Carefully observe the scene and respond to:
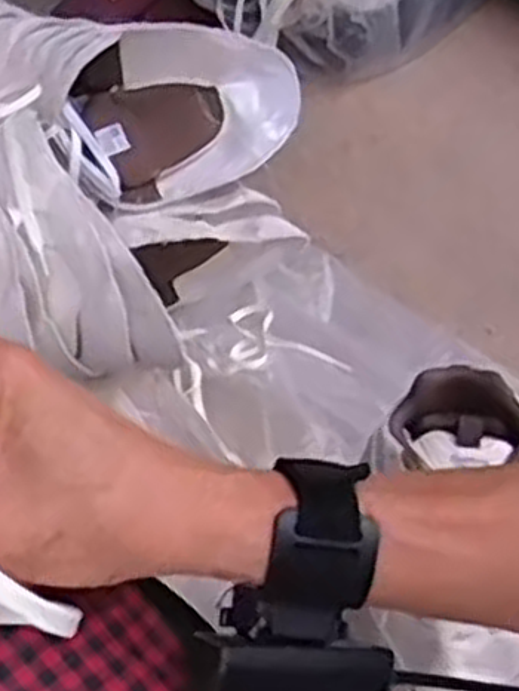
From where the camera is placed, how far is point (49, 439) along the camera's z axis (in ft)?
1.09

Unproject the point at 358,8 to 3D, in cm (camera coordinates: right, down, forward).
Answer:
(11.8, -40.3, 121.6)

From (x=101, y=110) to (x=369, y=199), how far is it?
35.3 centimetres

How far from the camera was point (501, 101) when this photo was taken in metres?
1.35

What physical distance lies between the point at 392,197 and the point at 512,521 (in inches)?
32.87

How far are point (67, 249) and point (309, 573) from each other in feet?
1.48

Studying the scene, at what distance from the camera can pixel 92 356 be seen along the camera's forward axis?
2.514ft

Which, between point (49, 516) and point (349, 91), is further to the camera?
point (349, 91)

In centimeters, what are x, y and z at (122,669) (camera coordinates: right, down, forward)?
(-4.9, 11.4, 37.6)

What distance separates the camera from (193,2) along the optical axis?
4.291 feet

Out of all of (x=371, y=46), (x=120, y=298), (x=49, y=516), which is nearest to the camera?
(x=49, y=516)

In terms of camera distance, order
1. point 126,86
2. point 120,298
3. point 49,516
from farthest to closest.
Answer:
1. point 126,86
2. point 120,298
3. point 49,516

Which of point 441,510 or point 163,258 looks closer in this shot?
point 441,510

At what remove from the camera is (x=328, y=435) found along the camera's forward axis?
35.50 inches

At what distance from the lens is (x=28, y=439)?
1.083ft

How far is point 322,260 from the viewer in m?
1.10

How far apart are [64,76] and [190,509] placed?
0.61 metres

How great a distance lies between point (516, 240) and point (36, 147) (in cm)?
57.4

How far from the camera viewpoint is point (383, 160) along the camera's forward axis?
3.973 feet

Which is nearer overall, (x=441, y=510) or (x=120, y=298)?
(x=441, y=510)

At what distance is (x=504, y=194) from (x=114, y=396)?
566 millimetres

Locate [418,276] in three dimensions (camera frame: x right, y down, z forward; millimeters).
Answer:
(168, -74, 1101)

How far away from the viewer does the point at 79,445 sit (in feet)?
1.09
